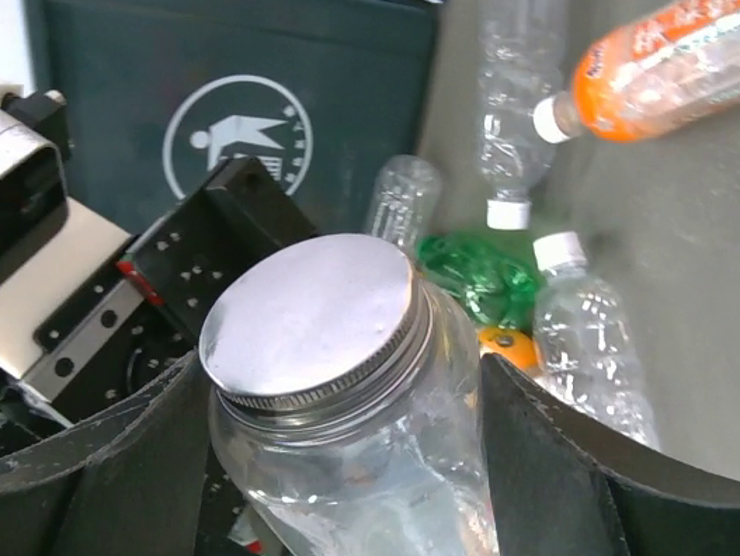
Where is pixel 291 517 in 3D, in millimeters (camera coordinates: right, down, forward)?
(-18, 56, 126)

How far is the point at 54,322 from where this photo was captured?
16.4cm

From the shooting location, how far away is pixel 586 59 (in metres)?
0.318

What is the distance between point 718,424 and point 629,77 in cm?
21.1

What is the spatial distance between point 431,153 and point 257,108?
7.12 inches

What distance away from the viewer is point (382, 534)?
0.128 metres

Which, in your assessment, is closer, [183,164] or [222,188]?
[222,188]

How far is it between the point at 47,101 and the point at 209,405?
0.097 meters

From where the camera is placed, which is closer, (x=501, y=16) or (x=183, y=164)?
(x=501, y=16)

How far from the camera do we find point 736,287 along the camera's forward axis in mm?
312

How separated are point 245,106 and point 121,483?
0.423 m

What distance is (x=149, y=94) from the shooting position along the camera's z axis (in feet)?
1.352

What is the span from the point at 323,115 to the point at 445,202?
0.144 meters

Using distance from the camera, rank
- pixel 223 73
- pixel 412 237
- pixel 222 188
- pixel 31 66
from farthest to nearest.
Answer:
pixel 412 237 → pixel 223 73 → pixel 31 66 → pixel 222 188

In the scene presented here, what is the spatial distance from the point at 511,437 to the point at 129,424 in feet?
0.232

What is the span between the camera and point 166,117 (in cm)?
42.8

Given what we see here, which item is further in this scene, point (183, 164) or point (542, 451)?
point (183, 164)

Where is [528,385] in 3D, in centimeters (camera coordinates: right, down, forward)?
(3.3, 2.3, 11.5)

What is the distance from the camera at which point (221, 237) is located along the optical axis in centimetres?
19.7

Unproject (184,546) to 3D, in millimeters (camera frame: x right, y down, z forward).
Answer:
(-36, 52, 104)

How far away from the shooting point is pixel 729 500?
0.189 feet

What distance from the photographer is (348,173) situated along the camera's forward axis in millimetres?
549

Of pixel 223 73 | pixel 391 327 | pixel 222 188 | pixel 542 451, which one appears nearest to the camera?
pixel 542 451
